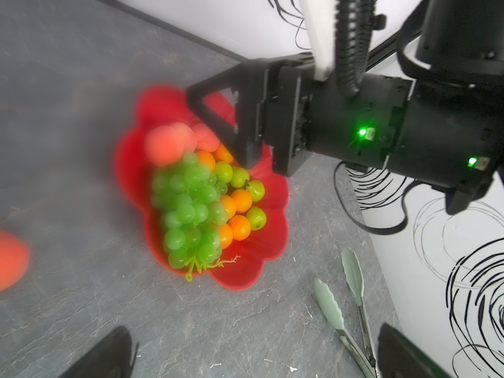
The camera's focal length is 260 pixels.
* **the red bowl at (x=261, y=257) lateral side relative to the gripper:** Right.
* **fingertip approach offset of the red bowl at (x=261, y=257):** 0.21 m.
